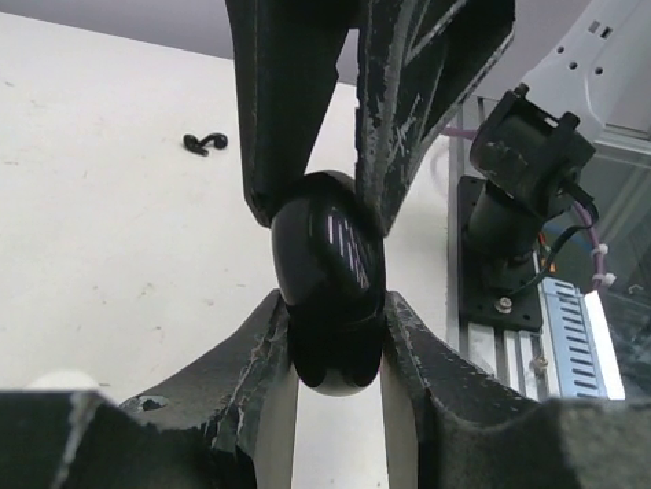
pixel 88,374 distance to camera	14 in
pixel 205,98 depth from viewpoint	25 in
pixel 210,63 depth	27 in
range to pixel 132,238	18 in
camera-to-pixel 239,201 distance	20 in
camera-to-pixel 392,80 distance	4 in
pixel 116,388 distance to camera	14 in
